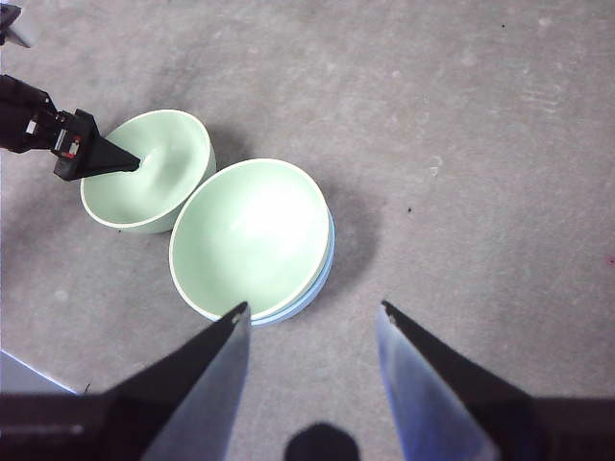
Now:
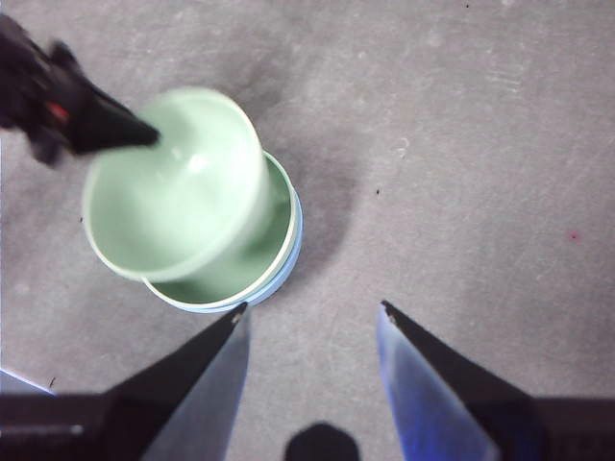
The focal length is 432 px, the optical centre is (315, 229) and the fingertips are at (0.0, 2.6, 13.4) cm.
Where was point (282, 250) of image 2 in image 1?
[314, 266]
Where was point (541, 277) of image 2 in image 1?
[578, 301]
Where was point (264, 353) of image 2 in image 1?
[293, 369]
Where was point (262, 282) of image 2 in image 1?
[294, 298]
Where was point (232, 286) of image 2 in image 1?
[266, 301]
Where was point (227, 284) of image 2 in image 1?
[262, 299]
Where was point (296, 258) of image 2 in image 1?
[327, 275]
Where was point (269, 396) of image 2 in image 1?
[297, 411]
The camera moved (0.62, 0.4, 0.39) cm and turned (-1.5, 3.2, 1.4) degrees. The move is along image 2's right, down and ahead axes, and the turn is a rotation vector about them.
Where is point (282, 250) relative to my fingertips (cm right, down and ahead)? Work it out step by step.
Match in image 1: (314, 266)
Lens distortion: small
With the camera's turn undone = (314, 266) rotated by (1.5, -3.2, -1.4) degrees = (291, 255)
Shift in x = 291 − 282 = 9 px, too small to triangulate
Depth by eye ≈ 30.4 cm
Right of the camera = (x − centre x) × depth ÷ focal length = (282 − 315) × 30.4 ÷ 432 = -2.3 cm
Down from the camera = (y − centre y) × depth ÷ focal length = (250 − 229) × 30.4 ÷ 432 = 1.5 cm
From the fingertips = (right, down, depth) − fingertips = (-2.3, 1.5, 30.4) − (0.0, 2.6, 13.4) = (-2.3, -1.1, 17.0) cm
Between the fingers? no
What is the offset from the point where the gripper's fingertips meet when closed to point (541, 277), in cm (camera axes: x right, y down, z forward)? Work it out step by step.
Match in image 1: (578, 301)
Lens distortion: small
With the camera's turn undone = (578, 301) rotated by (1.5, -3.2, -1.4) degrees = (547, 281)
Shift in x = 547 − 541 = 6 px, too small to triangulate
Depth by eye ≈ 33.3 cm
Right of the camera = (x − centre x) × depth ÷ focal length = (541 − 315) × 33.3 ÷ 432 = 17.4 cm
Down from the camera = (y − centre y) × depth ÷ focal length = (277 − 229) × 33.3 ÷ 432 = 3.7 cm
From the fingertips = (right, down, depth) − fingertips = (17.4, 3.7, 33.3) − (0.0, 2.6, 13.4) = (17.4, 1.1, 19.9) cm
Between the fingers? no
